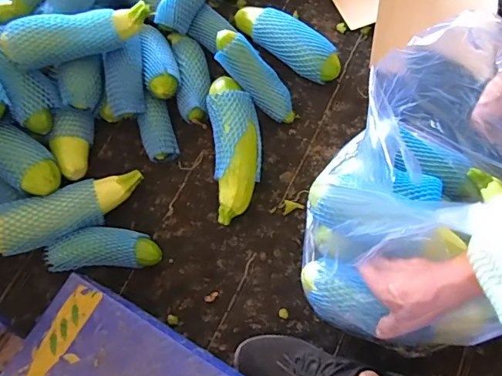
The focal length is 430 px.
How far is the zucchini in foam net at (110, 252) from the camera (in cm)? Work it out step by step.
Opposite edges: (44, 254), (161, 249)
Actual size ≈ 20.4 cm
Size in pixels = sqrt((161 - 44)^2 + (254 - 249)^2) = 117 px
Distance = focal length * actual size / size in pixels = 430 * 20.4 / 117 = 75.0 cm
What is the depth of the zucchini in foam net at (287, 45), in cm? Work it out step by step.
Opposite edges: (245, 6), (338, 76)
Actual size ≈ 23.4 cm
Size in pixels = sqrt((338 - 245)^2 + (76 - 6)^2) = 116 px
Distance = focal length * actual size / size in pixels = 430 * 23.4 / 116 = 86.7 cm
